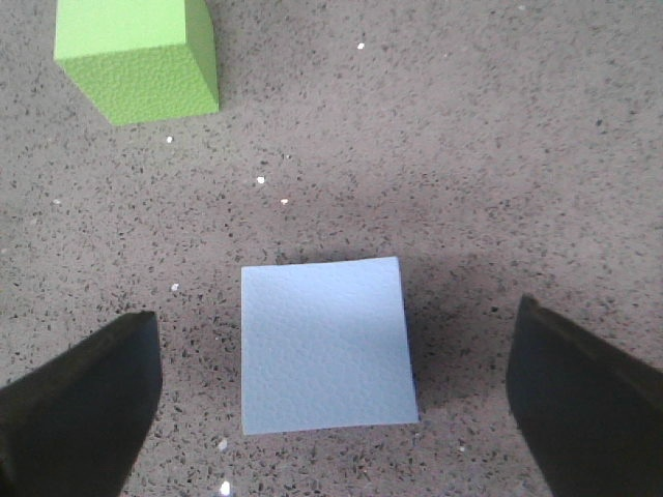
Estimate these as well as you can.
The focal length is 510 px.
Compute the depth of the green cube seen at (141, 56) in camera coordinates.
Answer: Depth: 23.4 cm.
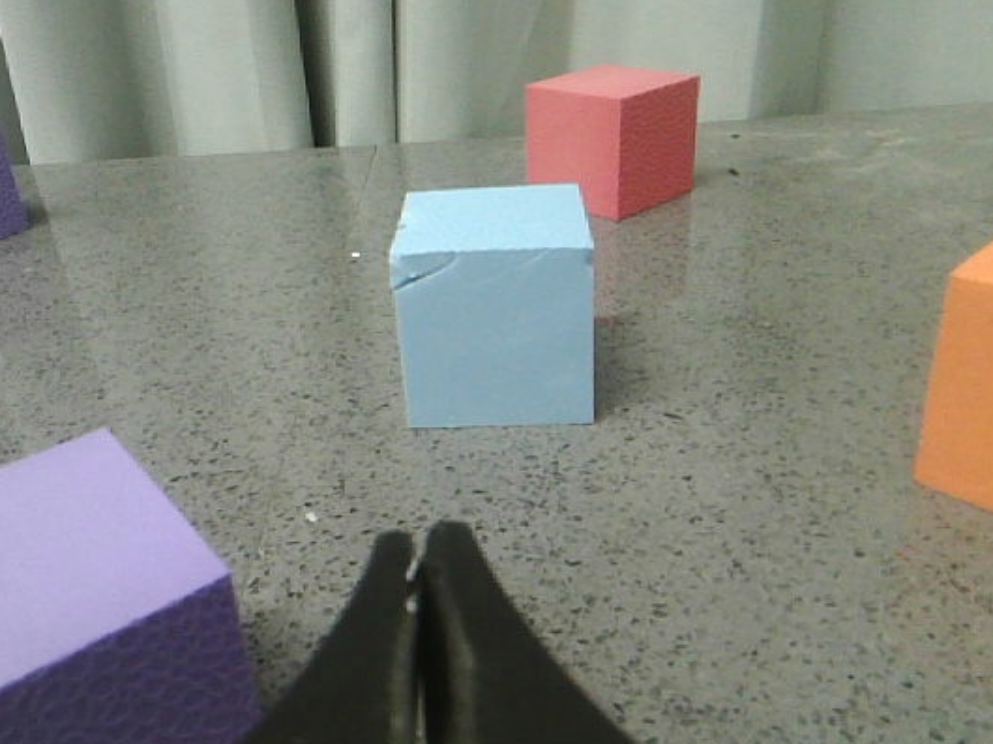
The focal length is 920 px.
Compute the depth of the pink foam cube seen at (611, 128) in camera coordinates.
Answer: Depth: 43.7 cm.
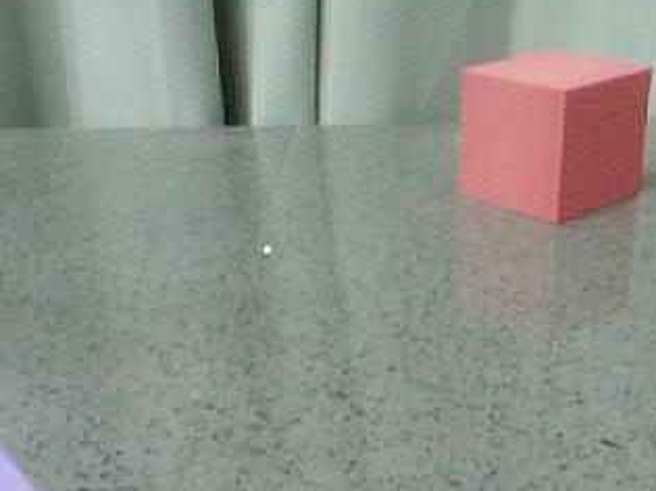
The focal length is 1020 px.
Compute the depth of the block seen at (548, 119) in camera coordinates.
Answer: Depth: 44.4 cm.
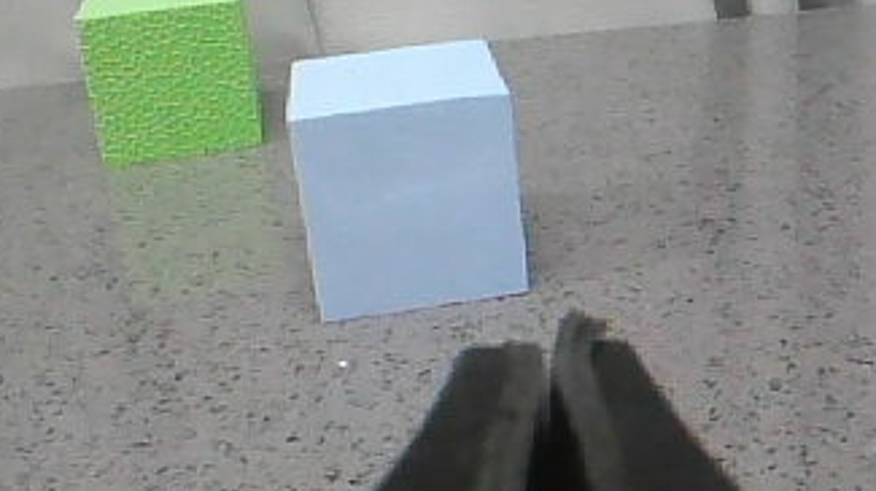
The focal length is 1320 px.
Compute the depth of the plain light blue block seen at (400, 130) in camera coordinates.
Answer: Depth: 35.7 cm.
